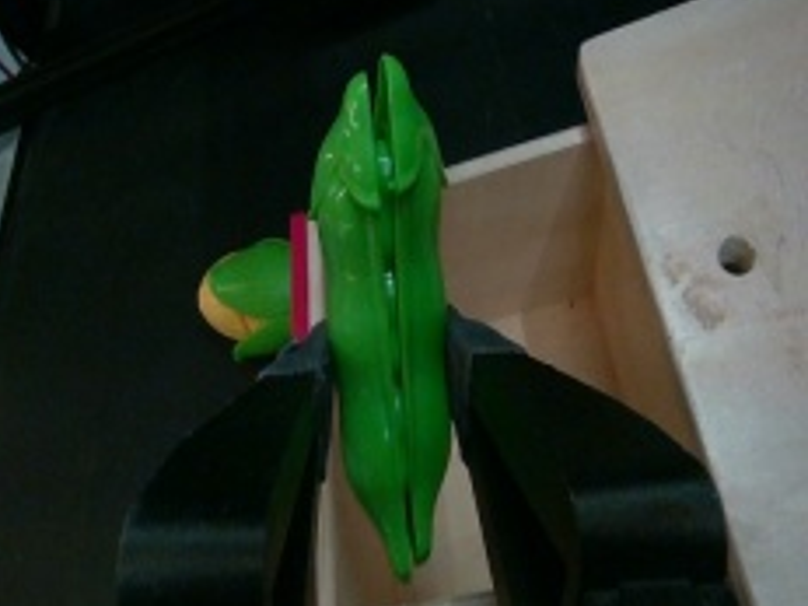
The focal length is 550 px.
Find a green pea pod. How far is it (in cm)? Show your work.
Pixel: (393, 408)
Opposite edges: (329, 318), (441, 315)
Apparent size = sqrt((441 - 329)^2 + (318 - 315)^2) = 112 px
Physical size ≈ 2.6 cm
Depth = focal length * physical size / apparent size = 550 * 2.6 / 112 = 12.8 cm
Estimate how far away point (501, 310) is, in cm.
26.4
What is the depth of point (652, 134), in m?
0.169
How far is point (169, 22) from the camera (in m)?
0.449
